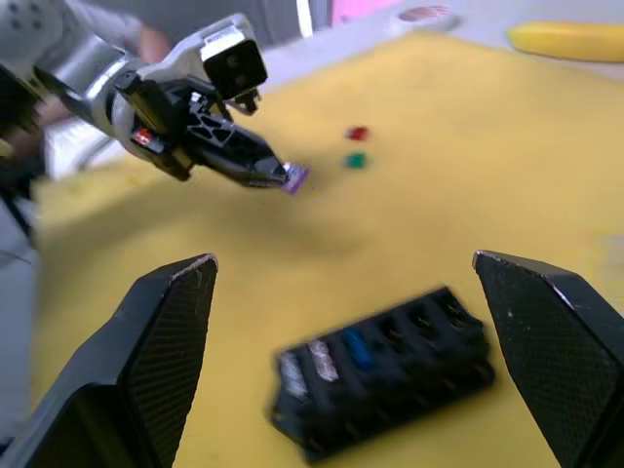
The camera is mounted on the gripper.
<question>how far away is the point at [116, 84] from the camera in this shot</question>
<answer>22.1 cm</answer>
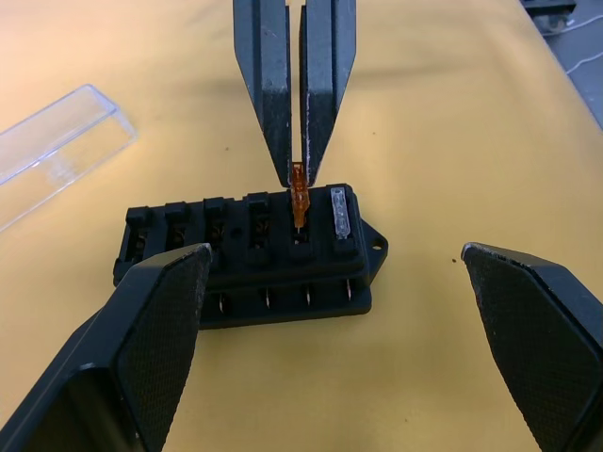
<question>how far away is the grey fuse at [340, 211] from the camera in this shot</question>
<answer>12.7 cm</answer>
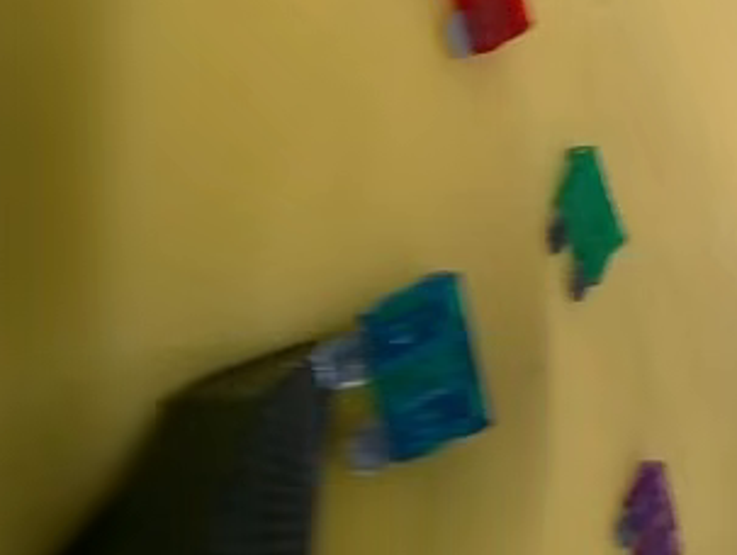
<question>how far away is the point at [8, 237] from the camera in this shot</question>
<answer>6.8 cm</answer>
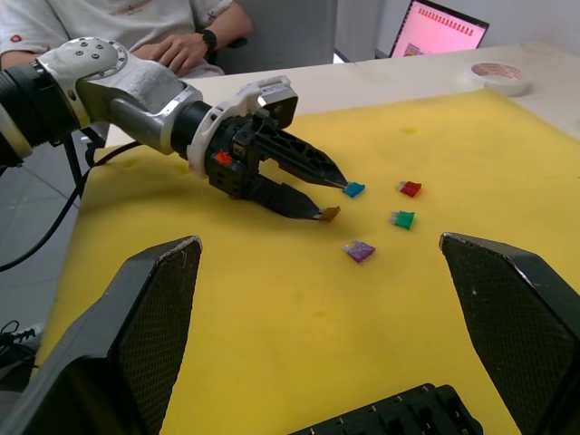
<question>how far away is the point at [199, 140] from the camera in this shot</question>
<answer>27.8 cm</answer>
